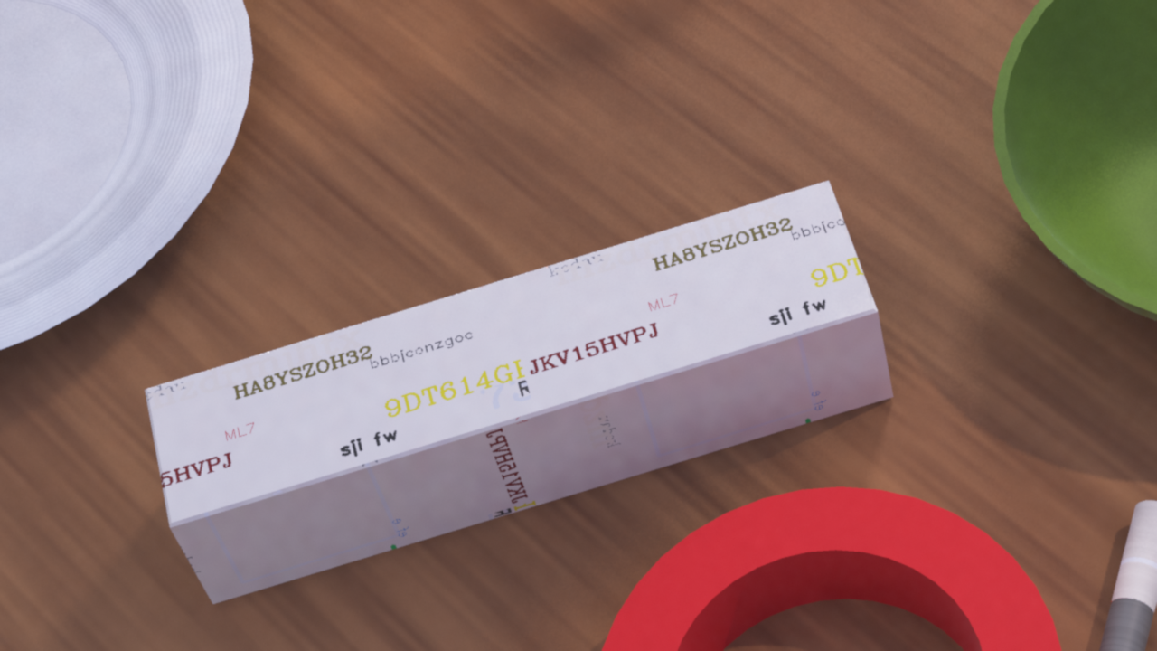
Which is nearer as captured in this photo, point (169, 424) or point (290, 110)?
point (169, 424)

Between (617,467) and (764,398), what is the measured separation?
0.043 meters

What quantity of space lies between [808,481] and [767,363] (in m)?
0.036

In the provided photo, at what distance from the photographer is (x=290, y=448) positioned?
0.764m

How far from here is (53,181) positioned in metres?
0.879

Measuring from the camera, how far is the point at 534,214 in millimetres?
844

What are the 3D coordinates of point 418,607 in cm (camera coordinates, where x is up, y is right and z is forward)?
(-7.2, -4.1, 77.8)

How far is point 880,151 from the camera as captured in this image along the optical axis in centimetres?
83.5

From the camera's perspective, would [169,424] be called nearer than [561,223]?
Yes

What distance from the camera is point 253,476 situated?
2.498 feet

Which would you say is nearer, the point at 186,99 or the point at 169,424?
the point at 169,424

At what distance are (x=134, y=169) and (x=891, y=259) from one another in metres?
0.221

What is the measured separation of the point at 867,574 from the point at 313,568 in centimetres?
14.6

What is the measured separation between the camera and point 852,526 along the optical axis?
2.426ft

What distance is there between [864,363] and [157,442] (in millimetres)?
181

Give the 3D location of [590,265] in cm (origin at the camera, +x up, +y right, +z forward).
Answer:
(1.5, 0.3, 78.0)

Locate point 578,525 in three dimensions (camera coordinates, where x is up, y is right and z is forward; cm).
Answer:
(-5.2, 0.0, 78.3)

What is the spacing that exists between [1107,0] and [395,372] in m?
0.218

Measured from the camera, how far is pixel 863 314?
756 mm

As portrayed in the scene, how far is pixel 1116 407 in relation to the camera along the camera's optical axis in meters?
0.773

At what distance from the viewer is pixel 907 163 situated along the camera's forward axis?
0.831 meters
